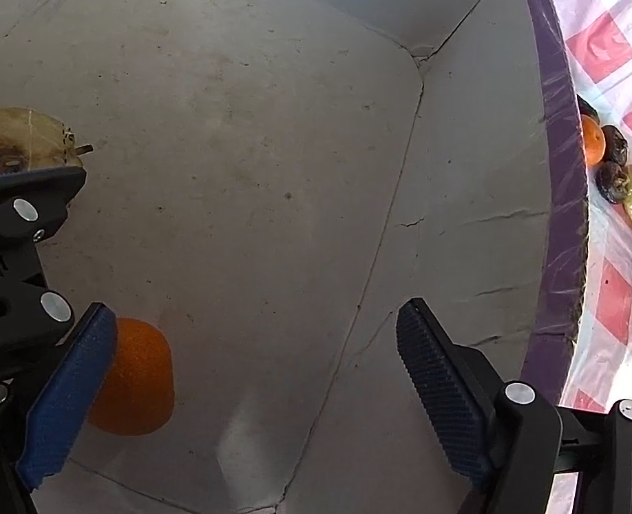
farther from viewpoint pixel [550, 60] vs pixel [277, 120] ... pixel [277, 120]
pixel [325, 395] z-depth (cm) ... 18.7
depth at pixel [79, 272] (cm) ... 16.1
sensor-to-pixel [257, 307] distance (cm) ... 18.6
